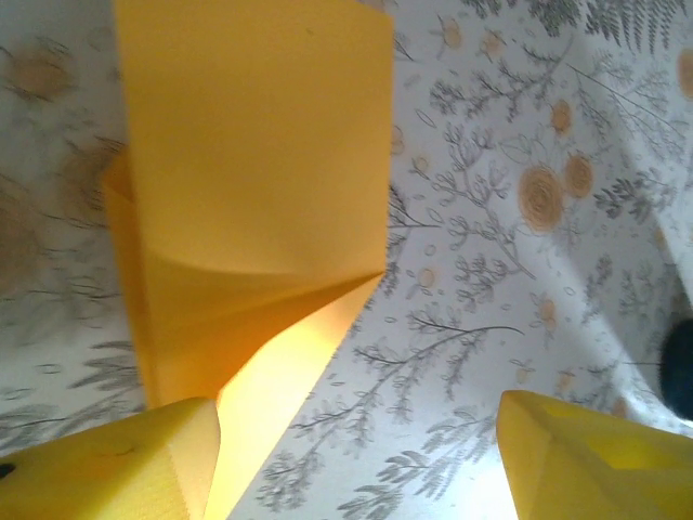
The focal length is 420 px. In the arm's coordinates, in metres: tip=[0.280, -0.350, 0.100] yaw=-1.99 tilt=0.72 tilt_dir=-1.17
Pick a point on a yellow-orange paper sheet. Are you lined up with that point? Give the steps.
Yellow-orange paper sheet: at (246, 190)
Where the gripper would land, going straight down: (278, 373)
Gap right in the picture ≈ -0.010 m
Gap up in the picture ≈ 0.060 m
Picture right, in the arm's axes = (cos(yaw), sin(yaw)) = (cos(-1.99), sin(-1.99)) = (-0.407, -0.913)
Picture up, in the arm's axes = (-sin(yaw), cos(yaw)) = (0.913, -0.407)
Move = gap right · picture right + gap up · picture up = -0.010 · (-0.407, -0.913) + 0.060 · (0.913, -0.407) = (0.059, -0.015) m
Goal = tip + move = (0.280, -0.350) + (0.059, -0.015) = (0.339, -0.365) m
Length of the move = √(0.059² + (-0.015)²) = 0.061 m
Lined up (within 0.02 m)? 0.061 ≥ 0.02, so no
